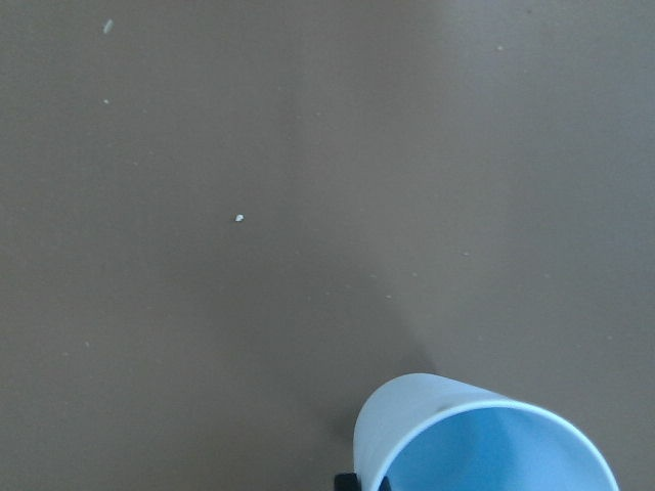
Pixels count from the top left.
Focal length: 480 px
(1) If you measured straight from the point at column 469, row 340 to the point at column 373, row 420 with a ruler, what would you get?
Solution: I get 6.1 cm.
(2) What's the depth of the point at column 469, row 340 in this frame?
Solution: The camera is 22.9 cm from the point at column 469, row 340.
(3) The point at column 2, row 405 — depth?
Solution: I'd estimate 22.5 cm.
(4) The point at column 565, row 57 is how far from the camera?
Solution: Somewhere near 23.3 cm.
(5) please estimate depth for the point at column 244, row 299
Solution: It's 22.8 cm away.
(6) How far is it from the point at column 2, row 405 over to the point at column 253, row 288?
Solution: ~13.1 cm
